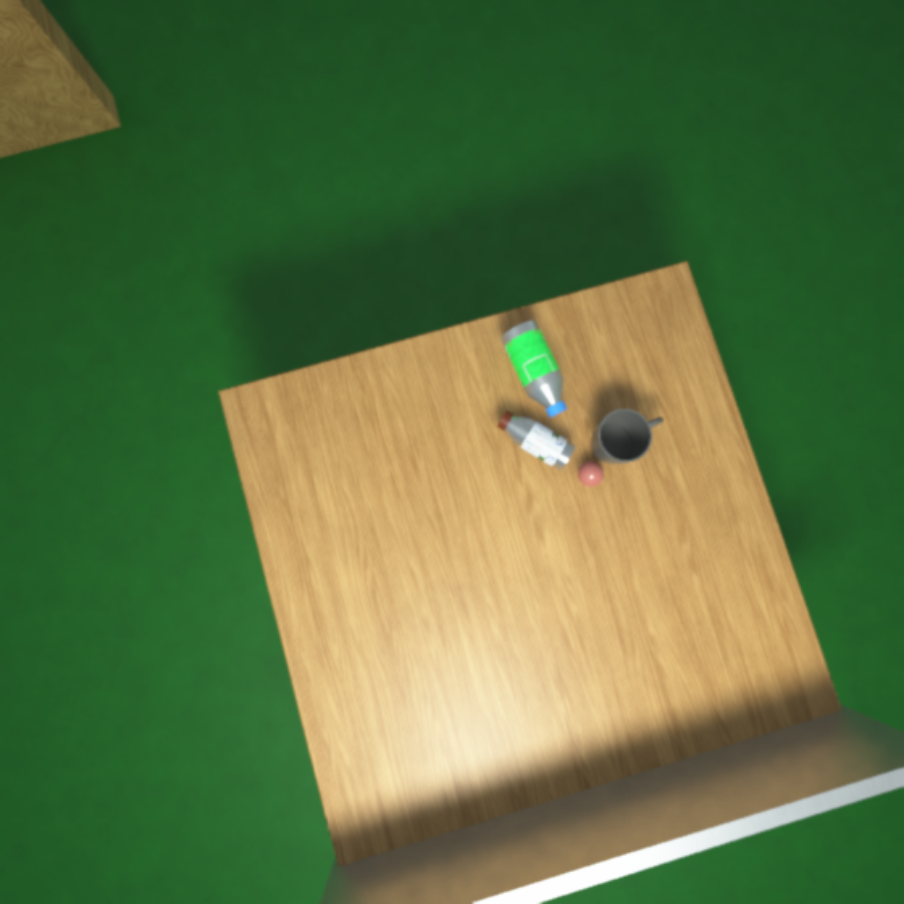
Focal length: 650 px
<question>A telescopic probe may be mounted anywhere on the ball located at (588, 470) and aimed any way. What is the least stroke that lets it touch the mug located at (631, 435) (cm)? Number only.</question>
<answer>0.8</answer>
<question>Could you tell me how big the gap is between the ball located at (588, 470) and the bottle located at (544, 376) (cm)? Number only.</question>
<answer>8.5</answer>
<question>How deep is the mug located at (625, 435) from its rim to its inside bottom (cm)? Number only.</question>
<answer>7.3</answer>
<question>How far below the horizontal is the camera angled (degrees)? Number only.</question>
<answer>83</answer>
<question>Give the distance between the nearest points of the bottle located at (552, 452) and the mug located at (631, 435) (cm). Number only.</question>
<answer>2.6</answer>
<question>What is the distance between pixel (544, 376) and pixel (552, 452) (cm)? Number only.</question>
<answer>11.4</answer>
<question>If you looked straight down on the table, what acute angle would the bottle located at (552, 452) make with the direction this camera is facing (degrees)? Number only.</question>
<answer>63</answer>
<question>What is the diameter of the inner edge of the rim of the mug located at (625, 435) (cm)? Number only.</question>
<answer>7.3</answer>
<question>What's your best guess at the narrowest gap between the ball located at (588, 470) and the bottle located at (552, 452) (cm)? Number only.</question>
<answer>2.3</answer>
